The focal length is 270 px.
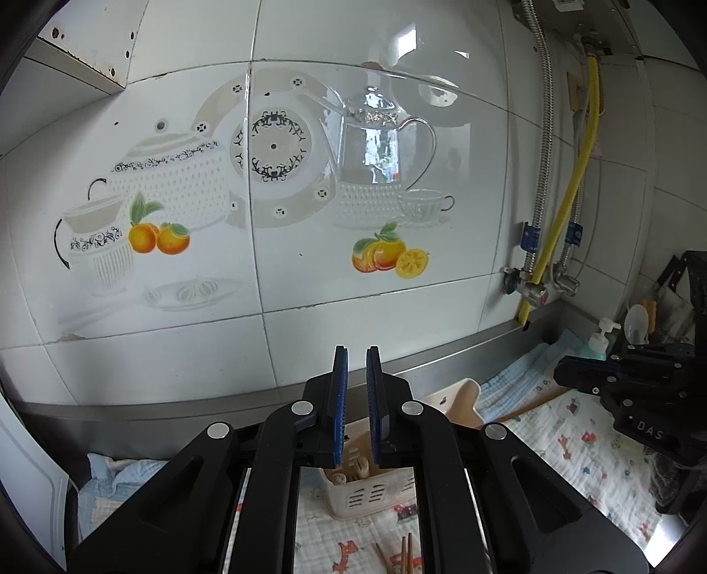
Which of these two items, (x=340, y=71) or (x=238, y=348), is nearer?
(x=340, y=71)

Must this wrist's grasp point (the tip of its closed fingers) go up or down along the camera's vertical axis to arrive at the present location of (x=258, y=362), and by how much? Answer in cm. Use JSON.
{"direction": "down", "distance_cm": 5.4}

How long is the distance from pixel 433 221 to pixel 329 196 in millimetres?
129

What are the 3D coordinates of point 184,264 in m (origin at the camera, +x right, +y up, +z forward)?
(-0.161, 0.020, 0.219)

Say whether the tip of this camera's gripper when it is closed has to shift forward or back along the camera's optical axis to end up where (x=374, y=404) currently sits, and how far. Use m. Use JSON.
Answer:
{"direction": "back", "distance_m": 0.049}

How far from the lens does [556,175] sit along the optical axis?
0.368 meters

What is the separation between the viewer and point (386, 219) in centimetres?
28.2

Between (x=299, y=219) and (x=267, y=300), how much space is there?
0.288 feet

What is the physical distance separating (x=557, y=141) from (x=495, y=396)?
485 millimetres

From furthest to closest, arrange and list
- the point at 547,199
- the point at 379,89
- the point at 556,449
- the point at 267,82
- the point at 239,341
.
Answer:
the point at 547,199 > the point at 556,449 > the point at 239,341 > the point at 379,89 > the point at 267,82

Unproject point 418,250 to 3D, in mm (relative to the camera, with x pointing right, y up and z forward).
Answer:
(73, 41, 314)

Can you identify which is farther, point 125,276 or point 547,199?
point 547,199

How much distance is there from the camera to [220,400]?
285 mm

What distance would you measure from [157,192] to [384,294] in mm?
267

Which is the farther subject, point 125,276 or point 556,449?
point 556,449

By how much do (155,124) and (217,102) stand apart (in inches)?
2.36

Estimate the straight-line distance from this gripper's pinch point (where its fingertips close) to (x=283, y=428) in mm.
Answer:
68

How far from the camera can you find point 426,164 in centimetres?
27.3

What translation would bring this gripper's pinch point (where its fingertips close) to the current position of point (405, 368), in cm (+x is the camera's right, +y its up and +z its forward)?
(6.8, -8.0, 22.9)

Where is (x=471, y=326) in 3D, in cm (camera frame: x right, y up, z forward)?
(18.9, -6.8, 41.8)

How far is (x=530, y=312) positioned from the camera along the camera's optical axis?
47.9 cm

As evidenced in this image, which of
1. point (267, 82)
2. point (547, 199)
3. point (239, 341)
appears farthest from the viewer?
point (547, 199)

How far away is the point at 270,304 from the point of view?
0.270 metres

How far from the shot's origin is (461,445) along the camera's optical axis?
0.065 meters

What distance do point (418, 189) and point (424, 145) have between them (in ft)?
0.167

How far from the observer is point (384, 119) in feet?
0.772

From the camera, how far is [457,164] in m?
0.287
